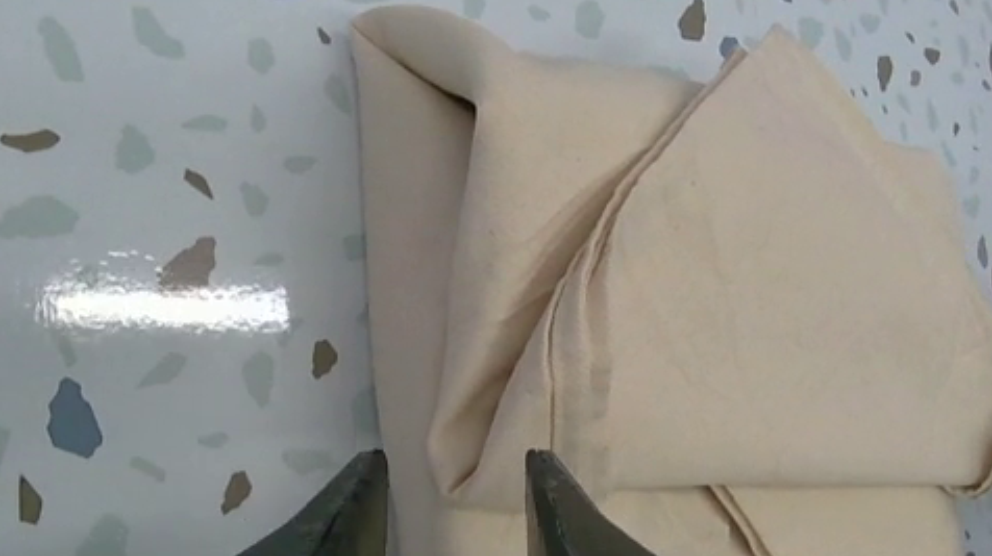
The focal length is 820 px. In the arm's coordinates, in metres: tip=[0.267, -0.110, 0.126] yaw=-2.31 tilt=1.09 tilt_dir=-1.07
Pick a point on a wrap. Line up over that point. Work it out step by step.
Wrap: pixel (759, 298)
Where the gripper would land: (268, 455)
Gap right in the picture ~ 0.135 m
Gap up in the picture ~ 0.050 m
Picture right, in the arm's axes = (cos(yaw), sin(yaw)) = (cos(-2.31), sin(-2.31)) = (-0.674, -0.739)
Picture up, in the arm's axes = (-sin(yaw), cos(yaw)) = (0.739, -0.674)
Move = gap right * picture right + gap up * picture up = 0.135 * (-0.674, -0.739) + 0.050 * (0.739, -0.674) = (-0.054, -0.133) m
New position = tip + move = (0.267, -0.110) + (-0.054, -0.133) = (0.213, -0.243) m
Distance to move = sqrt((-0.054)**2 + (-0.133)**2) = 0.144 m
Lined up to begin with (within 0.02 m)? 0.144 >= 0.02, so no
